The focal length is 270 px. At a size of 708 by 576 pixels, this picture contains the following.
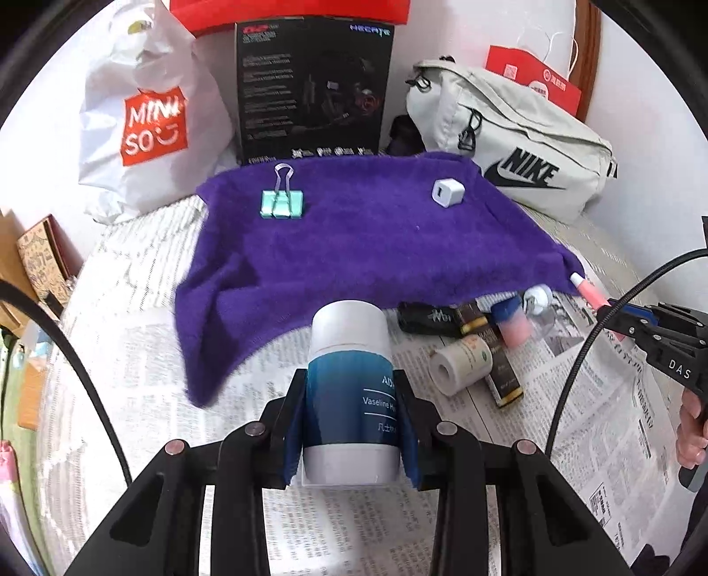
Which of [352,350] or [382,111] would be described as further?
[382,111]

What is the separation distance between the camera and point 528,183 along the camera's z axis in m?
0.312

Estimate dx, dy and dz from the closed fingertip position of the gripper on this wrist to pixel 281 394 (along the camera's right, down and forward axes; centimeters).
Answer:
(-4.1, 1.7, 2.4)

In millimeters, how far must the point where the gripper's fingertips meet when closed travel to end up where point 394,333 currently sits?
67

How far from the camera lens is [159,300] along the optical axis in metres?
0.193

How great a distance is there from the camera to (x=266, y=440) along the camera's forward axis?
0.070 metres

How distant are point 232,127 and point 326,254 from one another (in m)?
0.258

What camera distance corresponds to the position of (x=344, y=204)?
0.281m

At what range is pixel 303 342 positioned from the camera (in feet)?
0.583

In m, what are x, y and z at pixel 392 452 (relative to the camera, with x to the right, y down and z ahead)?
(0.015, 0.048, 0.081)

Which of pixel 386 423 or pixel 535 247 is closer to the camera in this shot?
pixel 386 423

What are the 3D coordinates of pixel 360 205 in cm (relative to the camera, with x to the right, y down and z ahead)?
(1.2, -11.1, 28.1)

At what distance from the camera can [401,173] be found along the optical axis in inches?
12.47

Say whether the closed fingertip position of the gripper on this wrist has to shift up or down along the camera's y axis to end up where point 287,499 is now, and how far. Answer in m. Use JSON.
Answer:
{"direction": "down", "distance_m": 0.065}

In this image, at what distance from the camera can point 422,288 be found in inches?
7.15

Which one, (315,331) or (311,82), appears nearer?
(315,331)

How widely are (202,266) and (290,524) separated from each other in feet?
0.544

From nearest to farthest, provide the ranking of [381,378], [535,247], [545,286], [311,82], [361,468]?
[361,468] < [381,378] < [545,286] < [535,247] < [311,82]

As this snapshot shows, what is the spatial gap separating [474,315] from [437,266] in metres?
0.043

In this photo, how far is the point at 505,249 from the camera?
25.6 cm

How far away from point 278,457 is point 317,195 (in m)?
0.282

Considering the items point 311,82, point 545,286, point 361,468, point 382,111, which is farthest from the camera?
point 382,111

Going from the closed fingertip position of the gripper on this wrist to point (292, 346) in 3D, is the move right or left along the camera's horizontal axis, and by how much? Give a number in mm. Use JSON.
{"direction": "left", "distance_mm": 37}

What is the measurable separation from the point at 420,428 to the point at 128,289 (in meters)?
0.268

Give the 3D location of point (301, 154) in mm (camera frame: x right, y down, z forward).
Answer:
(-72, -227, 352)

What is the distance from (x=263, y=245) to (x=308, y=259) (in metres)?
0.046

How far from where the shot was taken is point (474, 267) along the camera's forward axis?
0.597 ft
